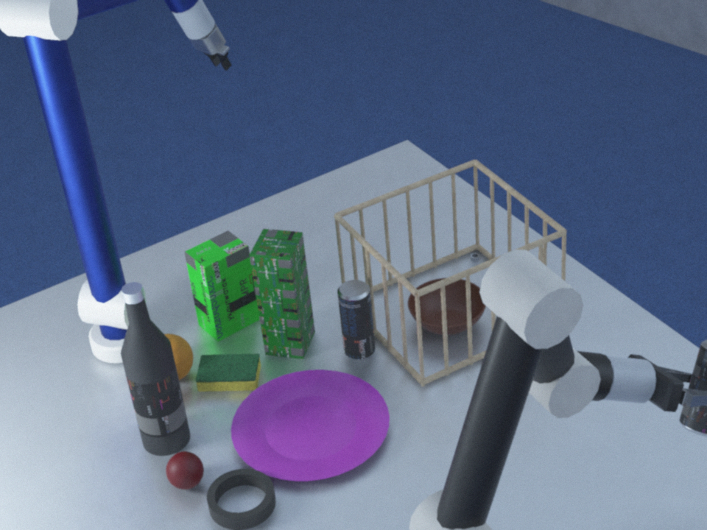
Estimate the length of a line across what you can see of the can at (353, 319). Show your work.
Actual size ≈ 5.1 cm
Edges: (340, 321), (372, 318)
Apparent size = √((372 − 340)² + (321 − 318)²) = 32 px
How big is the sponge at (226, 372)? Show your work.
Actual size ≈ 10.3 cm
Edges: (196, 373), (259, 371)
Apparent size = √((259 − 196)² + (373 − 371)²) = 63 px
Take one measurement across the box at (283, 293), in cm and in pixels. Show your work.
Actual size ≈ 9.3 cm
Edges: (256, 297), (309, 290)
Apparent size = √((309 − 256)² + (297 − 290)²) = 53 px
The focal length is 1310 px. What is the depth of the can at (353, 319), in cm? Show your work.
Depth = focal length × actual size ÷ apparent size = 1310 × 5.1 ÷ 32 = 208.8 cm
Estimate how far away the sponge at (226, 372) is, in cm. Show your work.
Depth = focal length × actual size ÷ apparent size = 1310 × 10.3 ÷ 63 = 214.2 cm
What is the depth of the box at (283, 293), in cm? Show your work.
Depth = focal length × actual size ÷ apparent size = 1310 × 9.3 ÷ 53 = 229.9 cm
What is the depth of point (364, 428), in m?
2.039
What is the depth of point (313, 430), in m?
2.052
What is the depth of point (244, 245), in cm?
219.3
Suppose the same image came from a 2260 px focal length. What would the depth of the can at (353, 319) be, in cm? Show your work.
Depth = focal length × actual size ÷ apparent size = 2260 × 5.1 ÷ 32 = 360.2 cm
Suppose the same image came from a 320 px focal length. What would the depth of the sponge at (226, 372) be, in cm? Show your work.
Depth = focal length × actual size ÷ apparent size = 320 × 10.3 ÷ 63 = 52.3 cm
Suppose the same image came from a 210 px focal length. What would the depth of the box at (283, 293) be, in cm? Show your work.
Depth = focal length × actual size ÷ apparent size = 210 × 9.3 ÷ 53 = 36.8 cm
